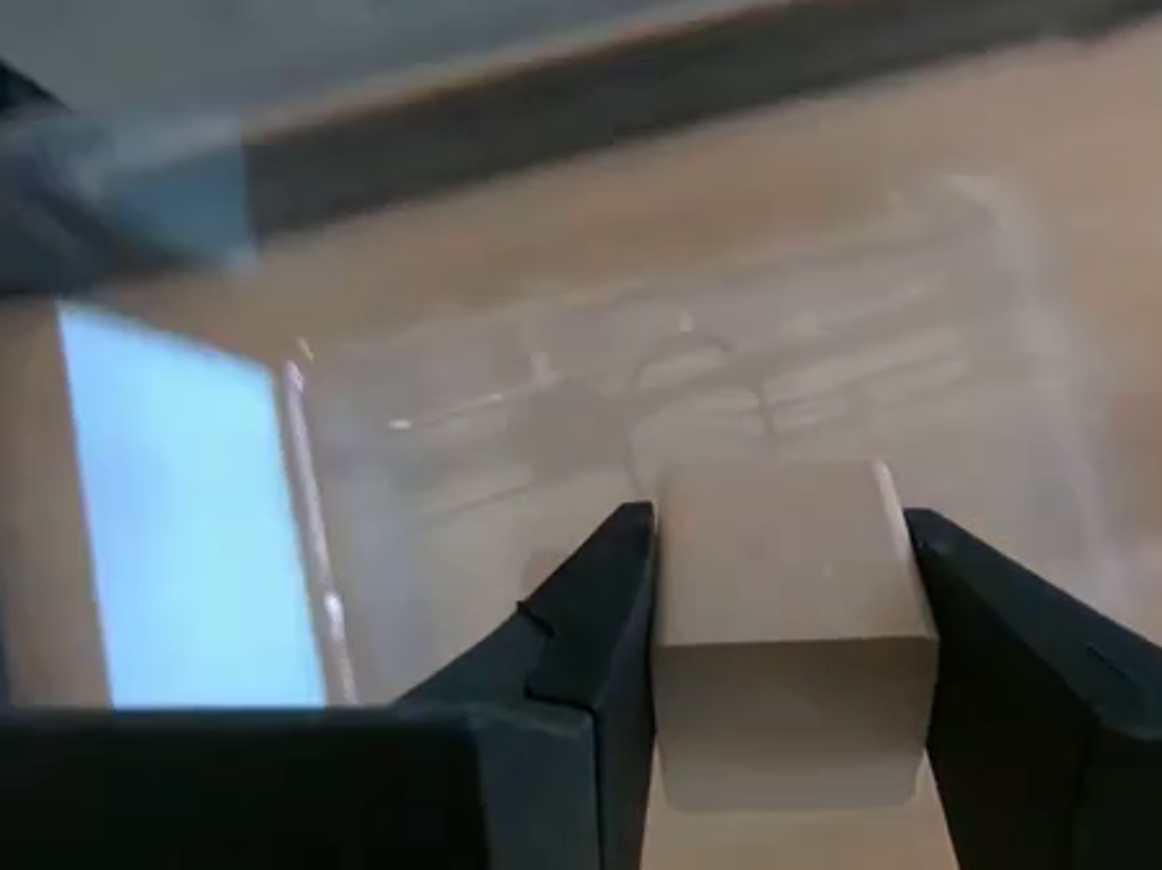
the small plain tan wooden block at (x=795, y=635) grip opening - 28 millimeters.
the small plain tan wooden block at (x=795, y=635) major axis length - 40 millimeters.
